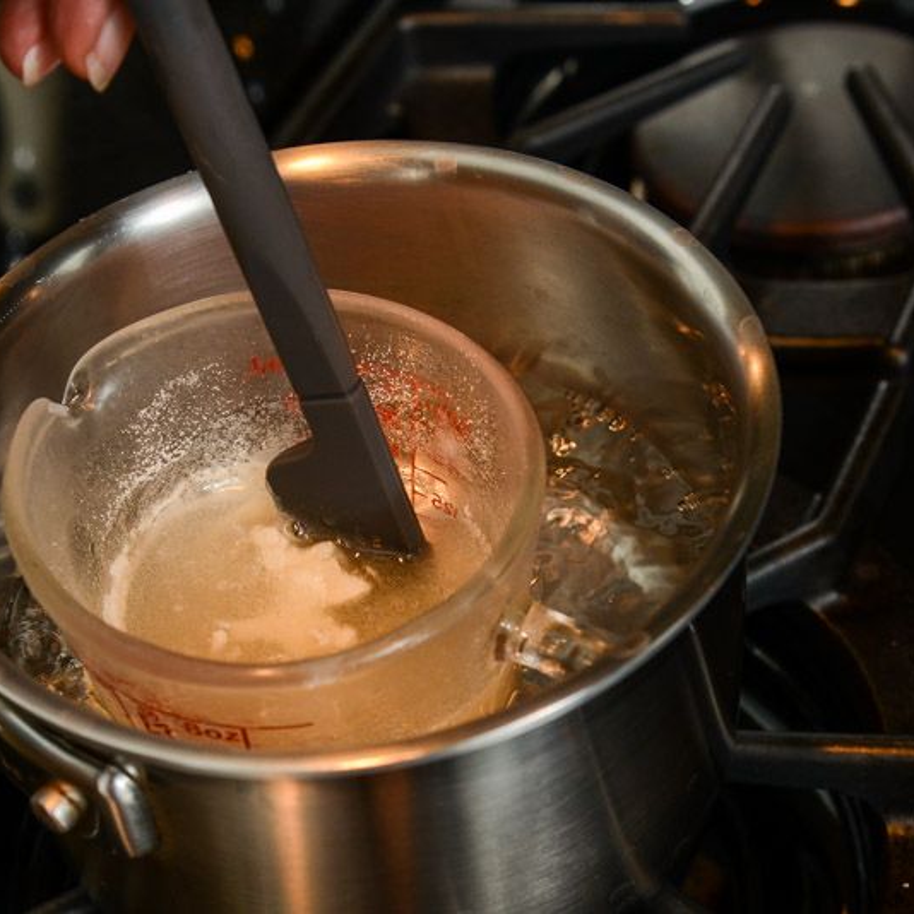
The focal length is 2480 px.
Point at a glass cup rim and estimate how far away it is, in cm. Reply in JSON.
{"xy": [389, 639], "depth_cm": 40.4}
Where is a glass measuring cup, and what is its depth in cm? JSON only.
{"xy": [249, 416], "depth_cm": 49.6}
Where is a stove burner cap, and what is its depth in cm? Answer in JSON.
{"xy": [815, 141], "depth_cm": 60.8}
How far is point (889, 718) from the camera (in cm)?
47.8
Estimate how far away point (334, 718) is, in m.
0.41
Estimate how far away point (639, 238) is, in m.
0.46
